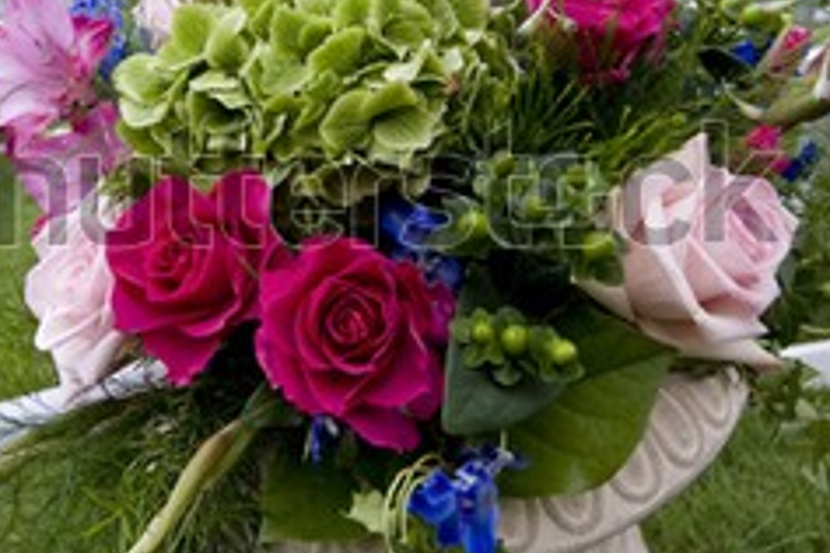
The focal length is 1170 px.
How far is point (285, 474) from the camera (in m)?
0.532
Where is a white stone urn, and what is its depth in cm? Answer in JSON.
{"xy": [576, 547], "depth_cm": 55.2}
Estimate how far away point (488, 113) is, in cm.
52.6
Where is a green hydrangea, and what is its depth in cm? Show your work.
Pixel: (323, 75)
Endpoints: (120, 103), (506, 50)
Size in the image = sqrt((506 - 120)**2 + (103 - 50)**2) = 390 px
Actual size ~ 17.1 cm
Depth = focal length * actual size / size in the image = 1170 * 17.1 / 390 = 51.3 cm
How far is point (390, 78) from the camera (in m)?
0.490
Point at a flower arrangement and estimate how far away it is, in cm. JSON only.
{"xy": [407, 208], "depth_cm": 52.6}
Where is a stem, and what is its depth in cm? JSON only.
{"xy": [145, 544], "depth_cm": 46.6}
